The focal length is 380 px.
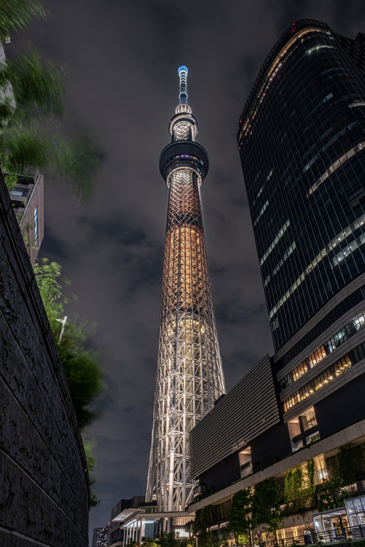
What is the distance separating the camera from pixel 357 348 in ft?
147

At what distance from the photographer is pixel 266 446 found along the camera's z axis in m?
58.9

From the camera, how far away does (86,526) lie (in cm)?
1572

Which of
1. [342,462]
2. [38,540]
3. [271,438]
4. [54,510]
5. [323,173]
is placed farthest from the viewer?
[323,173]

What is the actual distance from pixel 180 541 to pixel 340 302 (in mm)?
56106

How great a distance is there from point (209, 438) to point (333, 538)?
5474 cm

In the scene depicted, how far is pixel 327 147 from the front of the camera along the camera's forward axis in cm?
7181

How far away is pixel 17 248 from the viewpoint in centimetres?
505

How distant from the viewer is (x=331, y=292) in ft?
200

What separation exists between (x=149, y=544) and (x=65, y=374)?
74.5 metres

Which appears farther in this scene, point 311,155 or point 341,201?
point 311,155

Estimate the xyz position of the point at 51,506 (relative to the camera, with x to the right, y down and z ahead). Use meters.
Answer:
(-2.41, 4.28, 6.89)

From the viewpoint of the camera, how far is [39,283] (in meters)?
9.30

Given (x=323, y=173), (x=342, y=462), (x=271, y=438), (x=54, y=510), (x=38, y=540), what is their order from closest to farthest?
(x=38, y=540)
(x=54, y=510)
(x=342, y=462)
(x=271, y=438)
(x=323, y=173)

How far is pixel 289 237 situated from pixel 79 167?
7605 cm

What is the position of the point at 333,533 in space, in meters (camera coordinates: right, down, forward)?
(11.99, 20.65, 29.77)

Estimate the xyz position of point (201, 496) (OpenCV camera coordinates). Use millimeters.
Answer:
(3791, 43970, 74000)

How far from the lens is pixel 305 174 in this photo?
77.4 m

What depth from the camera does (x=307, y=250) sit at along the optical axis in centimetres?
7150

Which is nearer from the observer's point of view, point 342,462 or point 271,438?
point 342,462

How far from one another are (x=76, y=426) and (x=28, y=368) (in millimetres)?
5763

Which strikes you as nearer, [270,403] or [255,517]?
[255,517]

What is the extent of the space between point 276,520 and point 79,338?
42.7m
